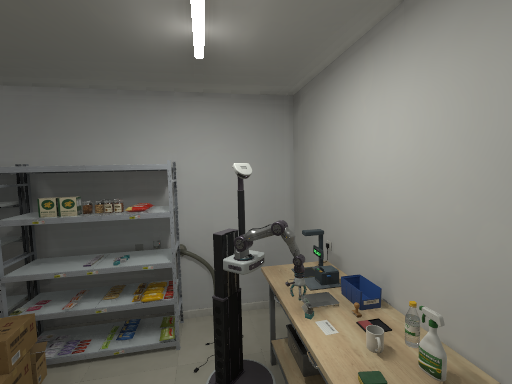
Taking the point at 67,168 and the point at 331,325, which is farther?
the point at 67,168

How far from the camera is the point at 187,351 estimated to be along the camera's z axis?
2595 millimetres

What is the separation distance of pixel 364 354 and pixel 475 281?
0.587 meters

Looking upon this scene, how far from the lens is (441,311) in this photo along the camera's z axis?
1301 mm

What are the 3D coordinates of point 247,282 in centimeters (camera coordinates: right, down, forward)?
(-10.8, 115.0, 331.6)

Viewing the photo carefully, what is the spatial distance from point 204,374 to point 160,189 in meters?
1.906

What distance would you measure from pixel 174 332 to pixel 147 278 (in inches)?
28.17

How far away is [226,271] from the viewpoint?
5.935ft

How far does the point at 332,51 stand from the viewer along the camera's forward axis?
2.066 metres

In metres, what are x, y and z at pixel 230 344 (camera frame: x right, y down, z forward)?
(-0.182, 1.086, 1.859)

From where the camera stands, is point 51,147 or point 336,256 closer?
point 336,256

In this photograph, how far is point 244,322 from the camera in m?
3.073

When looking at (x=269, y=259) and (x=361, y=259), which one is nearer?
(x=361, y=259)

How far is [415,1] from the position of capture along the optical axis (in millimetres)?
1381

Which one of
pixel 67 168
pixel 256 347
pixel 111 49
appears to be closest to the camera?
pixel 111 49

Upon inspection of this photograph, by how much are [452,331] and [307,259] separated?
1787 millimetres

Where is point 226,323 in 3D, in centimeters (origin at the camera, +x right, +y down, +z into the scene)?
(-20.5, 91.5, 181.6)

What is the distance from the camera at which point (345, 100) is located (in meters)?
2.083

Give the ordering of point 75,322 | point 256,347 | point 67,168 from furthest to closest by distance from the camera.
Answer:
point 75,322 → point 256,347 → point 67,168

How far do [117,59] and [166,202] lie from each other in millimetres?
1520

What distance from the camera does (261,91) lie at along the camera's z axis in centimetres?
305.6

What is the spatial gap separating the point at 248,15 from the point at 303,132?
1.566 meters

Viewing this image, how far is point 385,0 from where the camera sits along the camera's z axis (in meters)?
1.454
